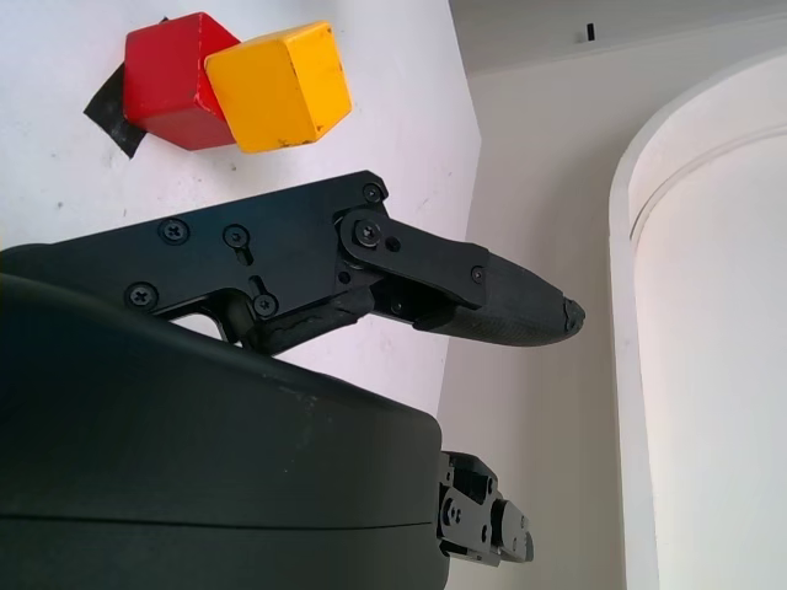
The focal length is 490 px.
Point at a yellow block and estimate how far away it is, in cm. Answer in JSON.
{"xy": [279, 85], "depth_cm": 22.4}
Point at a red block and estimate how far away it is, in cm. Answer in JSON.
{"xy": [170, 101], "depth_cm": 23.1}
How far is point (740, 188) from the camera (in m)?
0.799
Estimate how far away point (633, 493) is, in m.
0.505
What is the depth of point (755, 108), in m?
0.811
